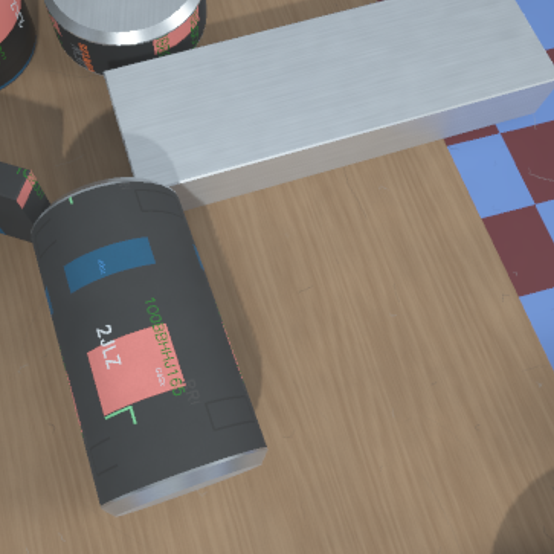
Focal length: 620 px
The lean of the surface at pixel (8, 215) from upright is 0 deg.
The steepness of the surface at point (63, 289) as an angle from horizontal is 44 deg.
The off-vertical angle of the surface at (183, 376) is 70 deg.
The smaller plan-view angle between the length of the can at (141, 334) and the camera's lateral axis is 69 deg.
